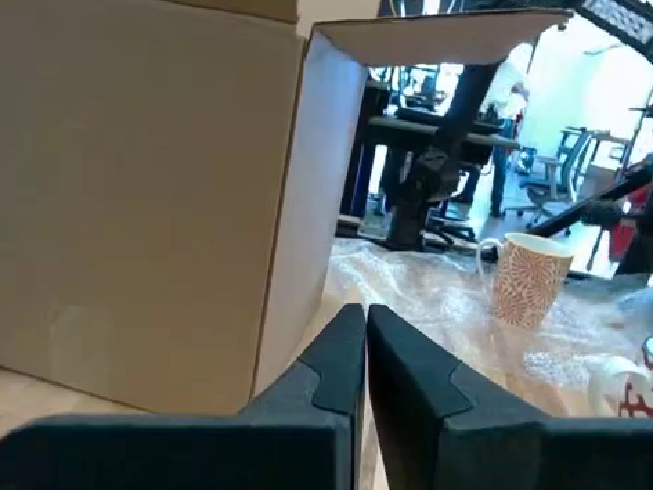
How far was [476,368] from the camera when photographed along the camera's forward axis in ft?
1.49

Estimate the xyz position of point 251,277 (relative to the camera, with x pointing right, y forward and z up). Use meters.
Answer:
(-0.048, 0.286, -0.021)

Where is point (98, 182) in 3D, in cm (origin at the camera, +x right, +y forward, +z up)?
(-14.3, 28.1, 3.9)

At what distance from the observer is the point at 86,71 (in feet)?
0.85

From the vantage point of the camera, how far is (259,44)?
0.24 metres

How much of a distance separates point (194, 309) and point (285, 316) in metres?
0.08

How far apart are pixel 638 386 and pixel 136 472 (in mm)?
421

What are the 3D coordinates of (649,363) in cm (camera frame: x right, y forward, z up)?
(25.3, 34.5, -9.3)

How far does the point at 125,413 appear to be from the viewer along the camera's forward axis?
1.095ft

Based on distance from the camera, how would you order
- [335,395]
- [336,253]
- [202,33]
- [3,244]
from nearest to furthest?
[335,395], [202,33], [3,244], [336,253]

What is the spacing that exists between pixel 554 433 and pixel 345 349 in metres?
0.05

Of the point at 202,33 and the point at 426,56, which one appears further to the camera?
the point at 426,56

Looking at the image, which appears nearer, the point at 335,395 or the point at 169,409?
the point at 335,395

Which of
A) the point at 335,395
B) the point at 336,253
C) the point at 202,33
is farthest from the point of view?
the point at 336,253

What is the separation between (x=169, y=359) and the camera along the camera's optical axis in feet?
1.04

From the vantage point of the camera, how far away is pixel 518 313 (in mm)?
574

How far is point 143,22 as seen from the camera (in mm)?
244

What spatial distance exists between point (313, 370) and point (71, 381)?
1.127 ft

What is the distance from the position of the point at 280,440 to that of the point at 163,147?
0.851 ft

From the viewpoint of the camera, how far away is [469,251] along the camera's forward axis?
75.8 cm

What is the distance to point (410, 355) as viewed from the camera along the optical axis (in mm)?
77

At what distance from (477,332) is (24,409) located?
17.56 inches

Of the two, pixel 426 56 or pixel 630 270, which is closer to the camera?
pixel 426 56
